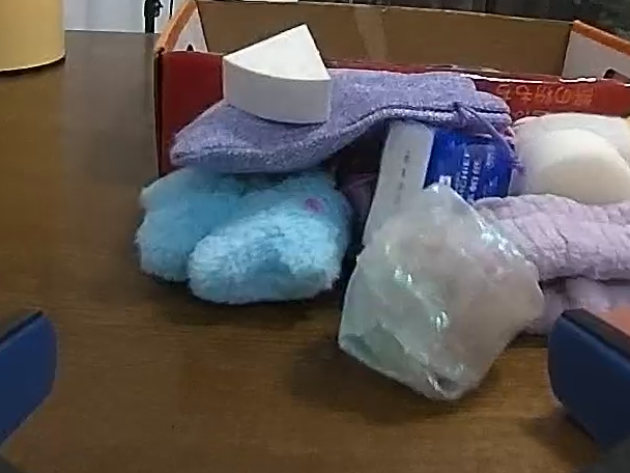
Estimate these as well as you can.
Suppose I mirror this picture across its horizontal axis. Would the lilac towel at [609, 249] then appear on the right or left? right
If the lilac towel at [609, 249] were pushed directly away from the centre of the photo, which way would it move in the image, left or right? right
